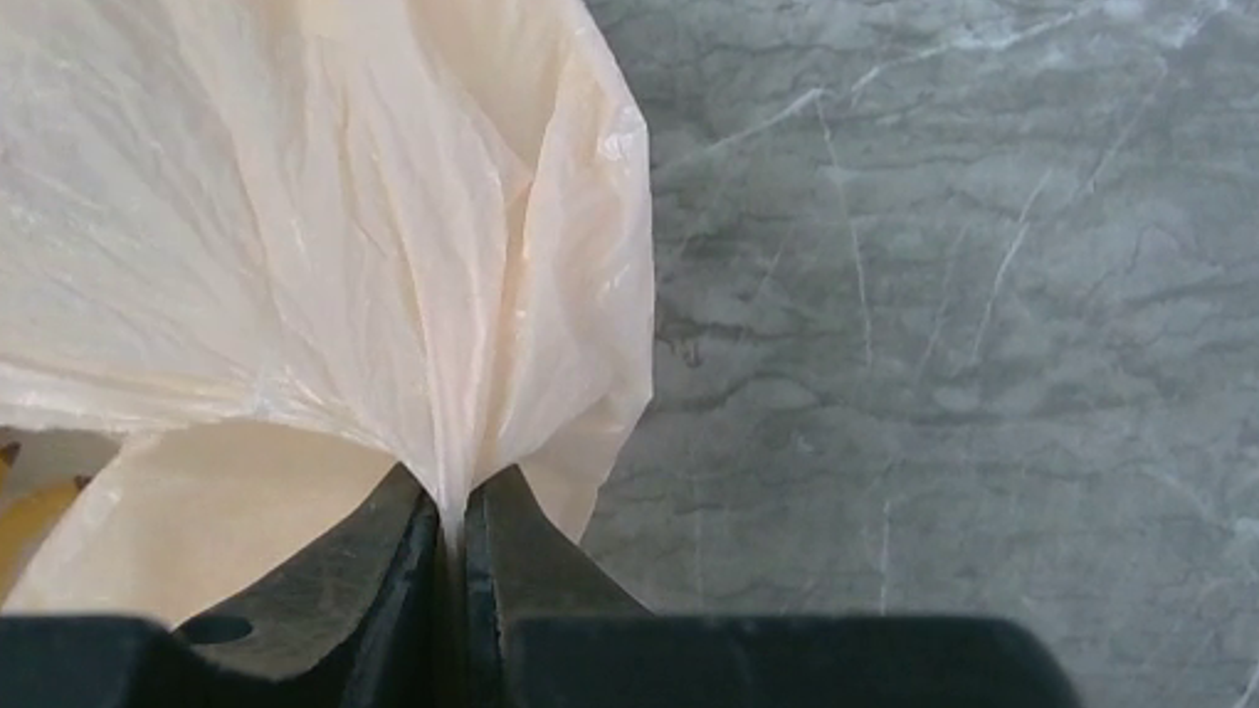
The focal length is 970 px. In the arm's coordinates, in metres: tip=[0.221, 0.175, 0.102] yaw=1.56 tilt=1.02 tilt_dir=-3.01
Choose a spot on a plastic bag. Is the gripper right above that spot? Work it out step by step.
Plastic bag: pixel (139, 124)
Where the gripper would land: (566, 459)
Offset right in the picture: about -0.076 m
Offset up in the picture: about 0.067 m
Picture right, in the arm's axes = (cos(yaw), sin(yaw)) = (cos(1.56), sin(1.56)) = (0.011, 1.000)
Picture up, in the arm's axes = (-sin(yaw), cos(yaw)) = (-1.000, 0.011)
Move = offset right * picture right + offset up * picture up = -0.076 * (0.011, 1.000) + 0.067 * (-1.000, 0.011) = (-0.068, -0.075) m
Target = tip + move = (0.221, 0.175) + (-0.068, -0.075) = (0.153, 0.100) m
Length of the move = sqrt((-0.068)^2 + (-0.075)^2) = 0.101 m
Lined up (within 0.02 m)? 0.101 >= 0.02, so no
